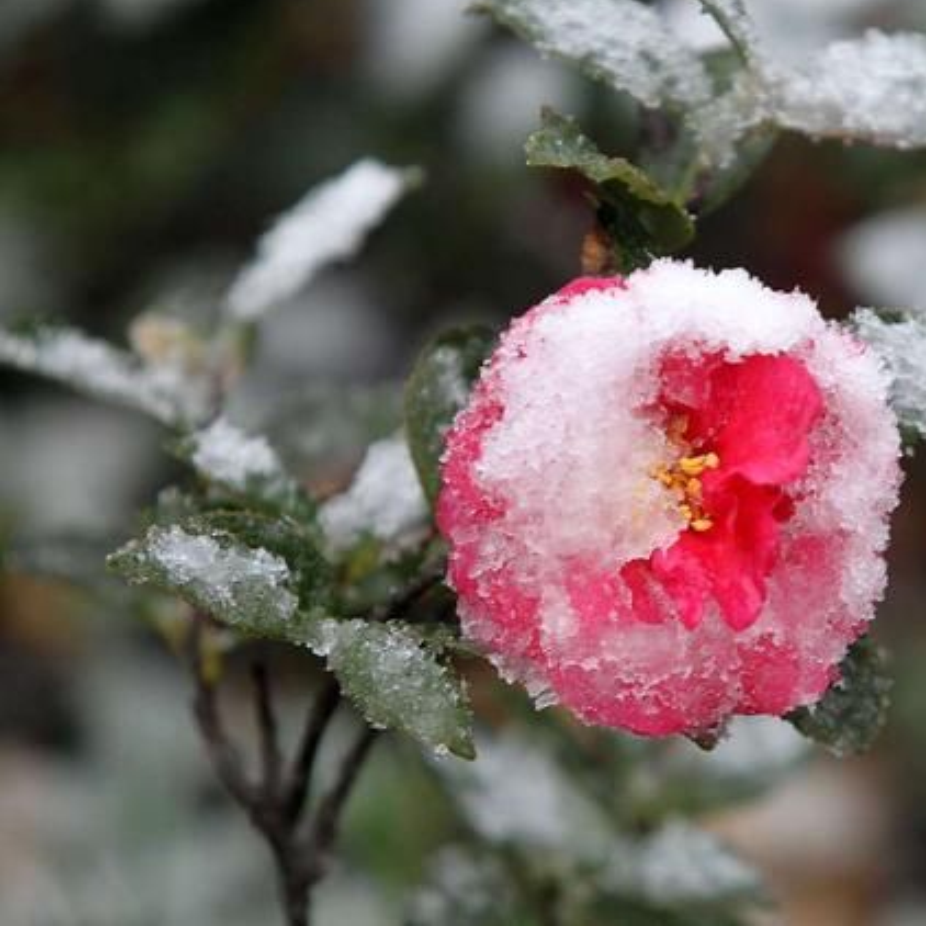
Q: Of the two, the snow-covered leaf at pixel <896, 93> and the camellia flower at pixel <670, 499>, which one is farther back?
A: The snow-covered leaf
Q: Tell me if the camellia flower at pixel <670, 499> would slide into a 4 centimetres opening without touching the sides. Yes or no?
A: No
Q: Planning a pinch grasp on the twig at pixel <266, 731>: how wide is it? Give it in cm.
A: Approximately 0.3 centimetres
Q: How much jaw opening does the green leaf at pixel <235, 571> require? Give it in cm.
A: Approximately 1.4 centimetres
